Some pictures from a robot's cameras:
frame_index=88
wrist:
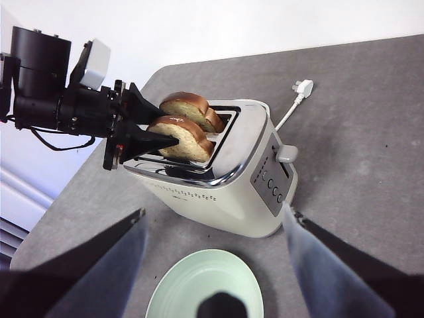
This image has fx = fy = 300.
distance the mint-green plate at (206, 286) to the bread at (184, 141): 246 mm.
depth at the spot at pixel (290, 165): 481 mm.
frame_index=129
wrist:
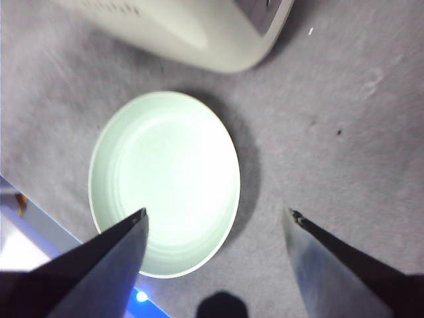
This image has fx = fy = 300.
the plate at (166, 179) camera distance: 347 mm.
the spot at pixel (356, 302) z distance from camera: 79 mm.
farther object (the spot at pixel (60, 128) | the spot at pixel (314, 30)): The spot at pixel (60, 128).
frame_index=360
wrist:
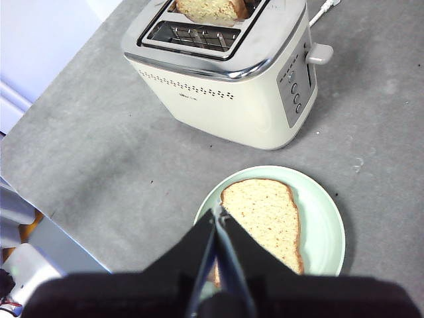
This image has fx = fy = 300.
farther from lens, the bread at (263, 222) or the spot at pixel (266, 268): The bread at (263, 222).
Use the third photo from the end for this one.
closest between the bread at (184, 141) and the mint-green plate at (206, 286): The bread.
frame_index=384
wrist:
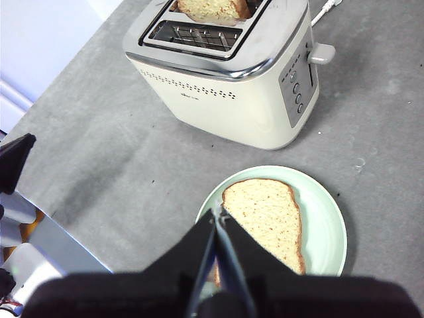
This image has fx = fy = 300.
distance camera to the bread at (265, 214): 403 mm.
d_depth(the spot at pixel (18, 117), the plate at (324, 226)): 957 mm.
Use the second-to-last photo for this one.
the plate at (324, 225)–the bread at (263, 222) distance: 77 mm.
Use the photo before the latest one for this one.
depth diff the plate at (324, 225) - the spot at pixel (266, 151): -90 mm.
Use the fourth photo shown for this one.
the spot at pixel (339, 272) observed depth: 342 mm.
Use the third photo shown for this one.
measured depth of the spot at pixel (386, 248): 355 mm.
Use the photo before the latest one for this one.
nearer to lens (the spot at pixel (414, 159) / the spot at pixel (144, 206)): The spot at pixel (414, 159).
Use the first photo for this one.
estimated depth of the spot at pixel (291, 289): 426 mm.
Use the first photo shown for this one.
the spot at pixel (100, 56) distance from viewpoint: 357 mm.
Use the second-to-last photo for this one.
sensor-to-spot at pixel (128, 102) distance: 661 mm.
